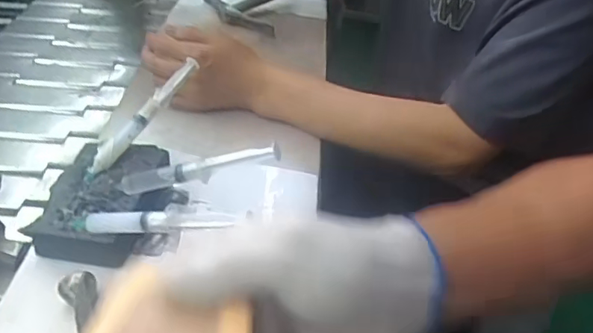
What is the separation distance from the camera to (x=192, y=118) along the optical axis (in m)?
0.634

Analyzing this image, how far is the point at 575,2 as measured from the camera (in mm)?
488

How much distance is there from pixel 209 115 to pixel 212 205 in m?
0.155

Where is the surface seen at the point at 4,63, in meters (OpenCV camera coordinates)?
(-0.459, -0.162, 0.832)

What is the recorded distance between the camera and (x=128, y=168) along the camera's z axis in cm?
51.2

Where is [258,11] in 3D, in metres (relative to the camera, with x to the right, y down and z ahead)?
(-0.062, -0.254, 0.870)

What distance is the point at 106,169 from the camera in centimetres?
51.0

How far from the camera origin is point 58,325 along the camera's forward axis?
1.339ft

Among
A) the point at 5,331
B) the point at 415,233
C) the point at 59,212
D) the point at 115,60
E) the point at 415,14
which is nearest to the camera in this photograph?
the point at 415,233

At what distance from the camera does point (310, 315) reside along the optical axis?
0.265 meters

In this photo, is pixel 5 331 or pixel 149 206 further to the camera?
pixel 149 206

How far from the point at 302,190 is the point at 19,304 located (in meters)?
0.285

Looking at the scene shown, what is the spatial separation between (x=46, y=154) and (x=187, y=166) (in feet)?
1.020

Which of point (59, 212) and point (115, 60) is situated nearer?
point (59, 212)

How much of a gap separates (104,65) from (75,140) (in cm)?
21.1

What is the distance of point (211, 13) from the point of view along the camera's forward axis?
87.4cm

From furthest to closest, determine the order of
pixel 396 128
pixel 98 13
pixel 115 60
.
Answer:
1. pixel 98 13
2. pixel 115 60
3. pixel 396 128

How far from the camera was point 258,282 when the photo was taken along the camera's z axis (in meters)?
0.257

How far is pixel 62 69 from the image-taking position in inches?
32.91

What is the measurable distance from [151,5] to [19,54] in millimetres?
260

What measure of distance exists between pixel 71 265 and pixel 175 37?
28.8 cm

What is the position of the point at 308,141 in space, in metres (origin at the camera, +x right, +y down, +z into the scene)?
(0.014, -0.029, 0.618)

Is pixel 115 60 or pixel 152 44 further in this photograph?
pixel 115 60
